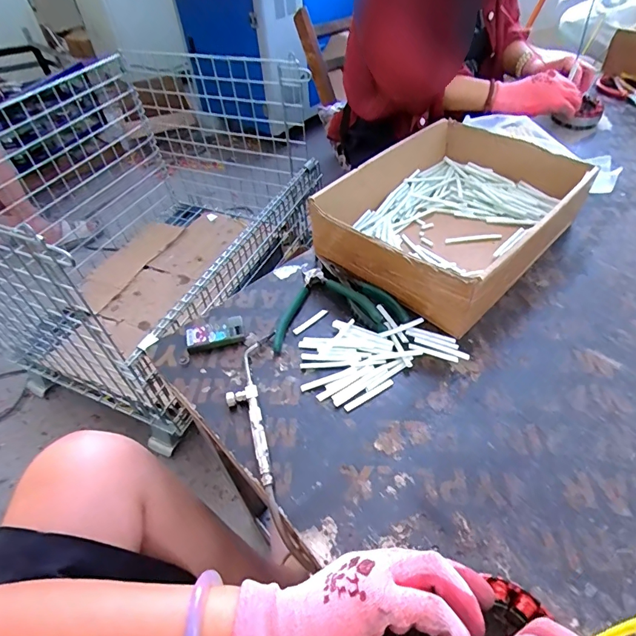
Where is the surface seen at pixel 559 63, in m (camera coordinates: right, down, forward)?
(0.467, -0.492, 0.811)

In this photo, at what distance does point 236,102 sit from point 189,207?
0.465 meters

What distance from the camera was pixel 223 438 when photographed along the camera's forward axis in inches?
16.24

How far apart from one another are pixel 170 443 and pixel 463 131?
36.06 inches

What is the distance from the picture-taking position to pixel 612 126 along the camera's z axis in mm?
803

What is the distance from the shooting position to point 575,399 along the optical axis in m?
0.416

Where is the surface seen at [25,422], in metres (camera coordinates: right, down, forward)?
(-0.798, 0.285, 1.144)

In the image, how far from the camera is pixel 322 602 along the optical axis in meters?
0.271

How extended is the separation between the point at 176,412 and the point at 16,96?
3.141ft

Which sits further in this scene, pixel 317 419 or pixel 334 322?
pixel 334 322

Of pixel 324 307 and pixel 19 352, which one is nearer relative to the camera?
pixel 324 307

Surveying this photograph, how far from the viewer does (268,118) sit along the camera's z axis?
1.215 metres

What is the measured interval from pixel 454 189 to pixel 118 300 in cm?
100.6

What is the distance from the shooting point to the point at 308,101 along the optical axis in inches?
44.63

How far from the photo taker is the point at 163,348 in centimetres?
49.4

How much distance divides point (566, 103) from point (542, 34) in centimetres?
79.3

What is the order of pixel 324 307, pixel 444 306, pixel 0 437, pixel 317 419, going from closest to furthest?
pixel 317 419 → pixel 444 306 → pixel 324 307 → pixel 0 437

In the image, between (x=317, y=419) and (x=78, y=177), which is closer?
(x=317, y=419)

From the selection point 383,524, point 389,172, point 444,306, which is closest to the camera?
point 383,524

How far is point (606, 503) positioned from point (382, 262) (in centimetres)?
30.9

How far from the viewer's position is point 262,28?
1676mm

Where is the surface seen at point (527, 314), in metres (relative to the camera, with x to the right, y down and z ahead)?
(0.250, -0.004, 0.500)

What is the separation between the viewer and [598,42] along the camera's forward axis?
1045 millimetres
